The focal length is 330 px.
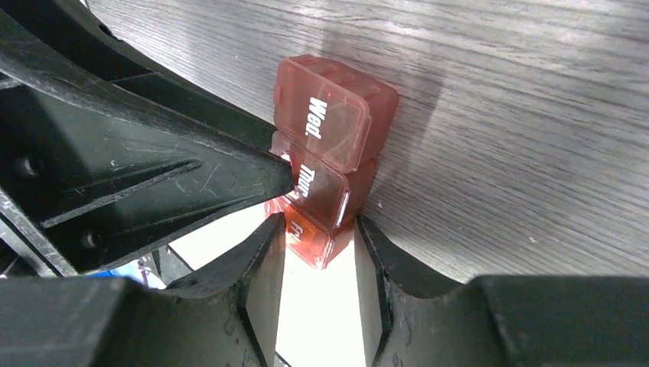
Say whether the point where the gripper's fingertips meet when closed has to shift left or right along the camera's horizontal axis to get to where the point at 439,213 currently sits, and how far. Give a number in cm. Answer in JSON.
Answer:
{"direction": "right", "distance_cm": 4.2}

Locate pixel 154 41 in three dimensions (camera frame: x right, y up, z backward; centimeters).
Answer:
(-10.0, 8.3, -19.0)

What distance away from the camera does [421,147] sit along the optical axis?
0.108 m

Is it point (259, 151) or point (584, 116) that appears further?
point (259, 151)

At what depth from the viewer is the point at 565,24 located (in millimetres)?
71

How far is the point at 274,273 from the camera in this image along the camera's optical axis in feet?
0.350

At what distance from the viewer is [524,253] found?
101mm

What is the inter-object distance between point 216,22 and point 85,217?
9.6 centimetres

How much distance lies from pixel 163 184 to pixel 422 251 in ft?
0.317

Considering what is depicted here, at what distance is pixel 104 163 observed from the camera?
0.102 meters

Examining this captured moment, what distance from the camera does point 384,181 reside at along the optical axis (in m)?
0.124

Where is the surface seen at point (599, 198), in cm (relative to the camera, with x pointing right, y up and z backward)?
(6.8, -0.3, -8.1)

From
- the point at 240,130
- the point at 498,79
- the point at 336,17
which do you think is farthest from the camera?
the point at 240,130

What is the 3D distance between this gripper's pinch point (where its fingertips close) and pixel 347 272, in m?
0.035

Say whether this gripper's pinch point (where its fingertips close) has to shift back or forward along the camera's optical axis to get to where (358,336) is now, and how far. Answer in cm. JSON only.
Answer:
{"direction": "forward", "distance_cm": 3.9}

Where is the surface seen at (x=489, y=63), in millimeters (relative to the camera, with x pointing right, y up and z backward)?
(42, 31, -84)

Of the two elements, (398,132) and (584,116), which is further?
(398,132)

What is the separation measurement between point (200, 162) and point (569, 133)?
0.349 ft

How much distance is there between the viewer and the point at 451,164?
0.103 m

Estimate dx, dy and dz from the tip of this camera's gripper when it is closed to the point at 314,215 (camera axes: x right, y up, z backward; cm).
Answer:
(-0.1, 0.5, 2.2)

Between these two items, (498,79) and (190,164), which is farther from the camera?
(190,164)

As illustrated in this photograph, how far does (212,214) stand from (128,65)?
6.0cm

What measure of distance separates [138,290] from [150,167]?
82 mm

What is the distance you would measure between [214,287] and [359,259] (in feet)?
0.210

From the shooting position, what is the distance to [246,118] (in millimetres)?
134

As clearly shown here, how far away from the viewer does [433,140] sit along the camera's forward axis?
0.340 ft

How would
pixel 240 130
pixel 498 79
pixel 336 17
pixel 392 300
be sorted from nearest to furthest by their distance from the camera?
pixel 392 300
pixel 498 79
pixel 336 17
pixel 240 130
